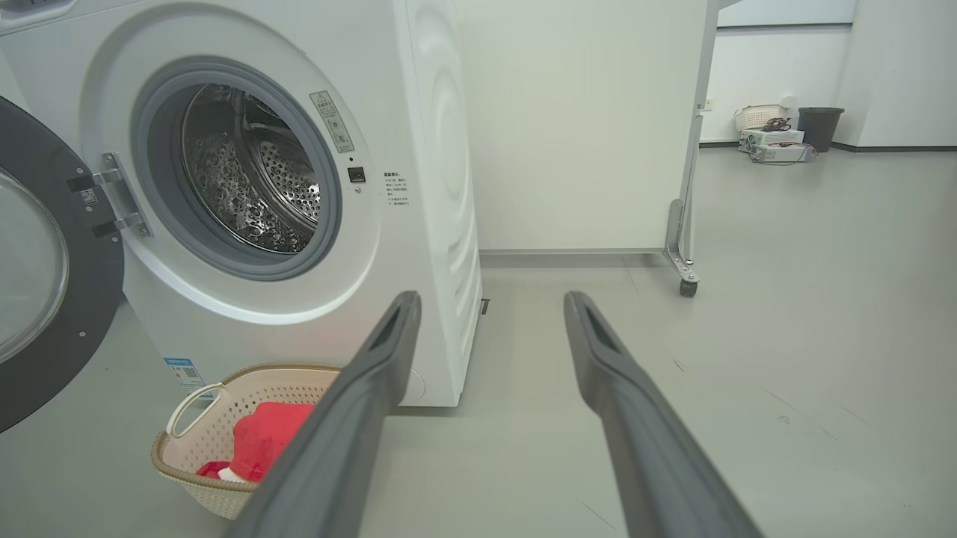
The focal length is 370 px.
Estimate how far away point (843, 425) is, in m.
0.607
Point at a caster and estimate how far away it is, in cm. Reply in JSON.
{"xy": [688, 288], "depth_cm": 101.4}
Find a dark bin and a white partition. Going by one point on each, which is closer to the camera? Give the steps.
Dark bin: at (819, 128), depth ~ 286.2 cm
White partition: at (583, 126), depth ~ 100.0 cm
Compare the depths: 100.0 < 286.2
Closer: white partition
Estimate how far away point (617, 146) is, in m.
1.012
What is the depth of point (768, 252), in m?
1.227
